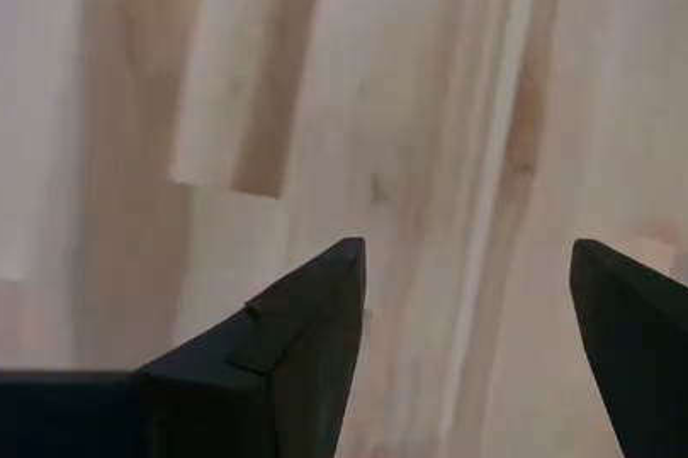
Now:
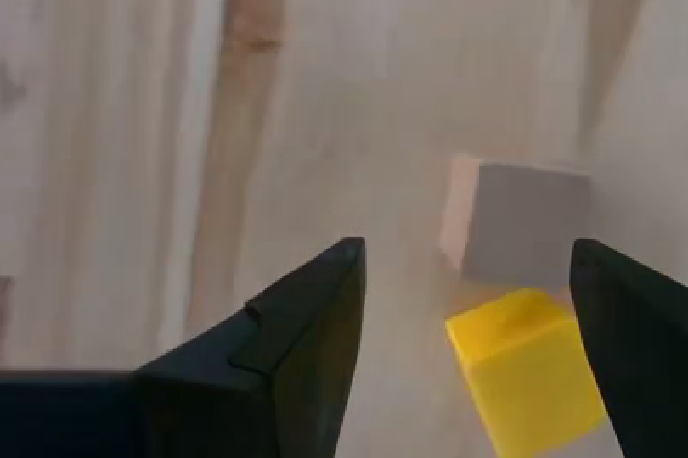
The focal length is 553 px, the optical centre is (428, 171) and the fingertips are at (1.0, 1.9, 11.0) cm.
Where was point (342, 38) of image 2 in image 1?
[572, 164]
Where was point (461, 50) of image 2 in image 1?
[639, 171]
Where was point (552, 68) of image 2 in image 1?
out of view
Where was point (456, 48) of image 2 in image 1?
[636, 169]
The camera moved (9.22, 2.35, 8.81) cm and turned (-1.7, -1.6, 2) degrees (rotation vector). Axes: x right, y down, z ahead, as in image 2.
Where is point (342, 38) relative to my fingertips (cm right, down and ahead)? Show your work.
Match in image 1: (572, 164)
Lens distortion: small
Without the rotation = (572, 164) rotated by (1.7, 1.6, -2) degrees = (588, 142)
Parallax in x = 588 − 342 = 246 px
Pixels from centre = 588 − 428 = 160 px
Depth = (focal length × move right − pixels from centre × move ahead) ÷ parallax = (553 × 9.22 − 160 × 8.81) ÷ 246 = (5098.66 − 1409.6) ÷ 246 = 3689.06 ÷ 246 = 15.0 cm
Right of the camera = (x − centre x) × depth ÷ focal length = (342 − 428) × 15.0 ÷ 553 = -2.3 cm
Down from the camera = (y − centre y) × depth ÷ focal length = (38 − 171) × 15.0 ÷ 553 = -3.6 cm
Offset = (right, down, depth) − fingertips = (-2.3, -3.6, 15.0) − (1.0, 1.9, 11.0) = (-3.3, -5.5, 4.0) cm
Between the fingers? no
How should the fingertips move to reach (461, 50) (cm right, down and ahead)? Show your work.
Match in image 1: (639, 171)
Lens distortion: small
Without the rotation = (639, 171) rotated by (1.7, 1.6, -2) degrees = (657, 147)
Parallax in x = 657 − 461 = 196 px
Pixels from centre = 657 − 428 = 229 px
Depth = (focal length × move right − pixels from centre × move ahead) ÷ parallax = (553 × 9.22 − 229 × 8.81) ÷ 196 = (5098.66 − 2017.49) ÷ 196 = 3081.17 ÷ 196 = 15.7 cm
Right of the camera = (x − centre x) × depth ÷ focal length = (461 − 428) × 15.7 ÷ 553 = 0.9 cm
Down from the camera = (y − centre y) × depth ÷ focal length = (50 − 171) × 15.7 ÷ 553 = -3.4 cm
Offset = (right, down, depth) − fingertips = (0.9, -3.4, 15.7) − (1.0, 1.9, 11.0) = (-0.1, -5.3, 4.7) cm
Between the fingers? no
